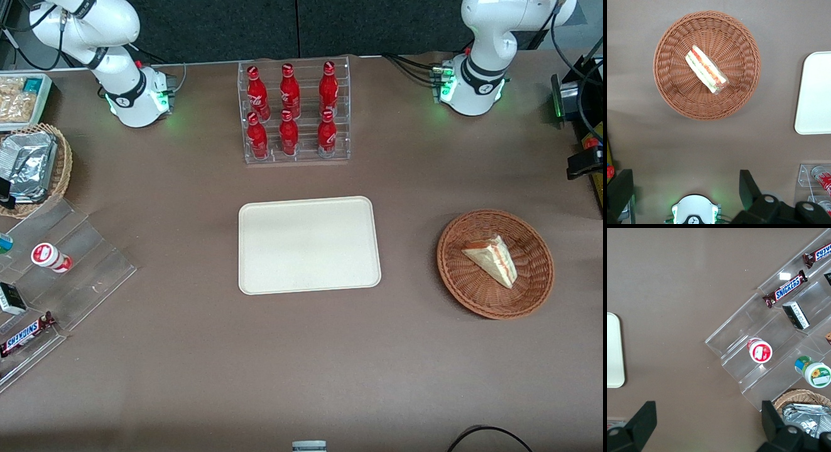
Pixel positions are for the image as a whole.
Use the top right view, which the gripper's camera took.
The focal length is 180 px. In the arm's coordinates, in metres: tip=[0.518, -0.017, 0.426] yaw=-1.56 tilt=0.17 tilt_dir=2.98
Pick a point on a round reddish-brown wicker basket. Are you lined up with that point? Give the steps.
Round reddish-brown wicker basket: at (677, 93)
Where the gripper would land: (700, 87)
Offset right in the image: about -0.071 m
Offset up in the image: about -0.018 m
Image right, in the arm's axes = (cos(yaw), sin(yaw)) = (cos(-1.56), sin(-1.56)) = (0.011, -1.000)
Image up, in the arm's axes = (-sin(yaw), cos(yaw)) = (1.000, 0.011)
Move = offset right * image right + offset up * image up = -0.071 * (0.011, -1.000) + (-0.018) * (1.000, 0.011) = (-0.019, 0.071) m
Target = tip + move = (0.518, -0.017) + (-0.019, 0.071) = (0.499, 0.054) m
Distance to move = sqrt((-0.019)^2 + 0.071^2) = 0.073 m
Lined up (within 0.02 m)? 0.073 >= 0.02, so no
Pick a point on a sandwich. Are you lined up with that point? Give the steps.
Sandwich: at (705, 70)
Where the gripper would land: (700, 87)
Offset right in the image: about 0.017 m
Offset up in the image: about 0.060 m
Image right, in the arm's axes = (cos(yaw), sin(yaw)) = (cos(-1.56), sin(-1.56)) = (0.011, -1.000)
Image up, in the arm's axes = (-sin(yaw), cos(yaw)) = (1.000, 0.011)
Move = offset right * image right + offset up * image up = 0.017 * (0.011, -1.000) + 0.060 * (1.000, 0.011) = (0.060, -0.016) m
Target = tip + move = (0.518, -0.017) + (0.060, -0.016) = (0.578, -0.033) m
Distance to move = sqrt(0.060^2 + (-0.016)^2) = 0.062 m
Lined up (within 0.02 m)? 0.062 >= 0.02, so no
